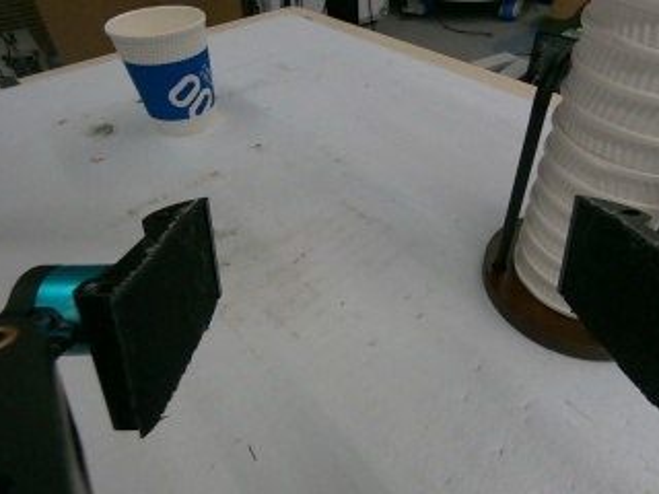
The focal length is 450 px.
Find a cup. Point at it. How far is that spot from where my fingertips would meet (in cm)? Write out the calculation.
Where the fingertips would meet: at (389, 272), depth: about 11.2 cm
Cup: at (176, 71), depth: about 36.4 cm
Forward = object depth - fingertip depth = 36.4 - 11.2 = 25.2 cm
Right of the fingertips: about -15.4 cm
Down from the fingertips: about -15.0 cm
Distance = sqrt(forward^2 + right^2 + down^2) = sqrt(25.2^2 + (-15.4)^2 + (-15.0)^2) = 33.1 cm
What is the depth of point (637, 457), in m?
0.193
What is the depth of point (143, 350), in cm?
7.3
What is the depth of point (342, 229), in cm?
30.7
